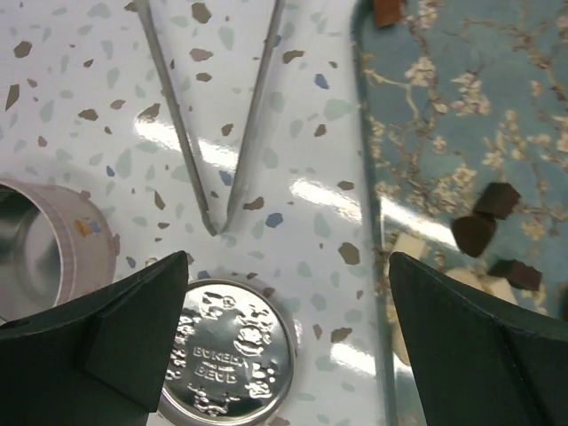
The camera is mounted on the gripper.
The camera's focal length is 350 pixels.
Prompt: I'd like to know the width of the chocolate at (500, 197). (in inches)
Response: 1.0 inches

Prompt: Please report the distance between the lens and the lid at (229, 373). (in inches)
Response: 12.1 inches

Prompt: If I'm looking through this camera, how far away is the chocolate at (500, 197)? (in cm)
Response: 26.0 centimetres

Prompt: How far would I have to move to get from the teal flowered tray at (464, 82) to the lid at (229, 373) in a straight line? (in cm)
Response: 31.9 centimetres

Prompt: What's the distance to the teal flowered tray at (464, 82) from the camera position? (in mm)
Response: 285 millimetres

